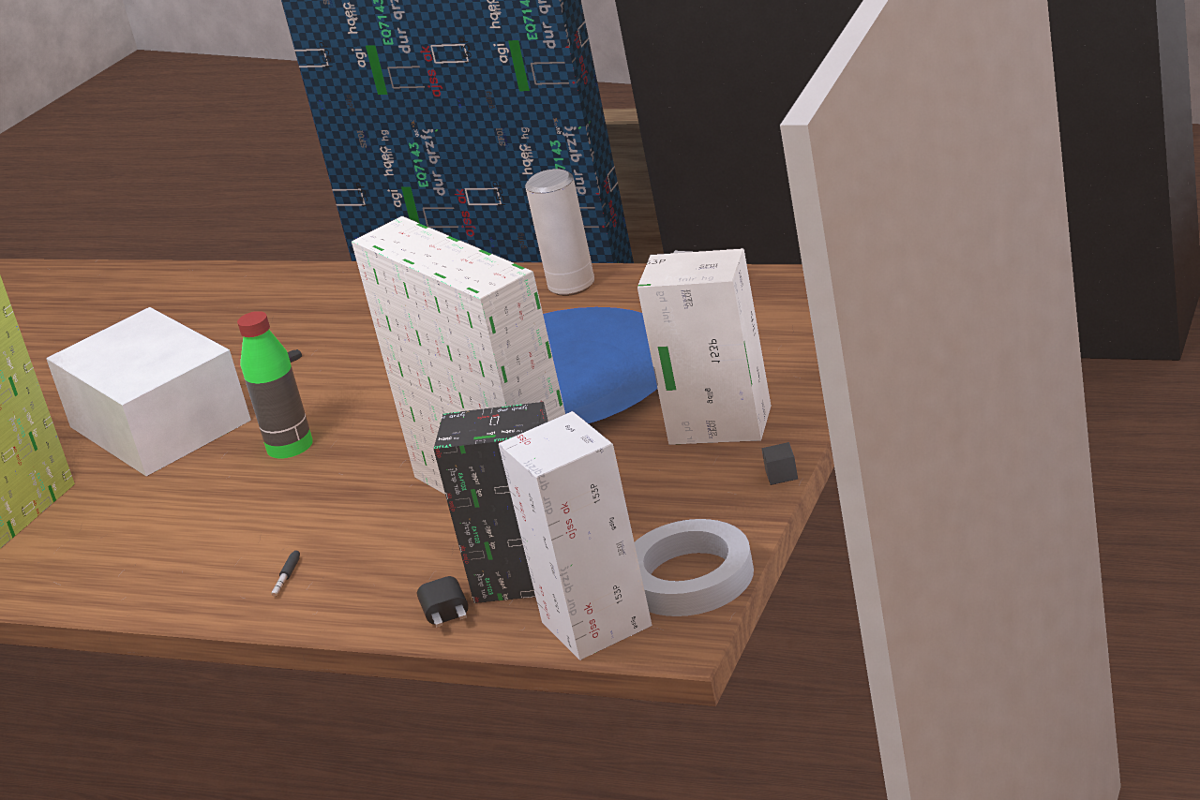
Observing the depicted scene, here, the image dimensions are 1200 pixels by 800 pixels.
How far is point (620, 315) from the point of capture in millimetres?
2453

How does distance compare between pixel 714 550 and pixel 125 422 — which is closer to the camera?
pixel 714 550

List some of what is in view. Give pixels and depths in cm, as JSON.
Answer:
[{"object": "box", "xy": [705, 347], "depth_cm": 216.3}, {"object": "charger", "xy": [442, 600], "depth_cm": 203.2}]

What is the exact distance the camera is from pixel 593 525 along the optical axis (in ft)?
6.261

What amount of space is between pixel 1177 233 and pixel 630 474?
1579mm

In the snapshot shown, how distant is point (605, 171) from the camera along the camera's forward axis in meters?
3.684

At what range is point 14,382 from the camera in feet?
7.518

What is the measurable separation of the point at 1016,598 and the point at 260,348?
783 millimetres

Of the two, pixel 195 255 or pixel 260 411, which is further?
pixel 195 255

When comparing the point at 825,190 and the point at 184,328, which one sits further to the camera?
the point at 184,328

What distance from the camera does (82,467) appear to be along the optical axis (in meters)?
2.410

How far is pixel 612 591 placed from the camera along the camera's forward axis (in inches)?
76.53

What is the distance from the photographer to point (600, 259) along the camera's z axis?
373.1 centimetres

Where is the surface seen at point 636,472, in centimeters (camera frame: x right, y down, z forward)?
(3.5, 7.0, 219.9)

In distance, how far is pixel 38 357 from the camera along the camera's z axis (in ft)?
8.719

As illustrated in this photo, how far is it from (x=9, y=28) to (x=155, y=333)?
123.82 inches

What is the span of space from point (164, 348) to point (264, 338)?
17.3 centimetres

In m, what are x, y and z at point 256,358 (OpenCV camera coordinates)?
(-0.343, -0.042, 2.295)
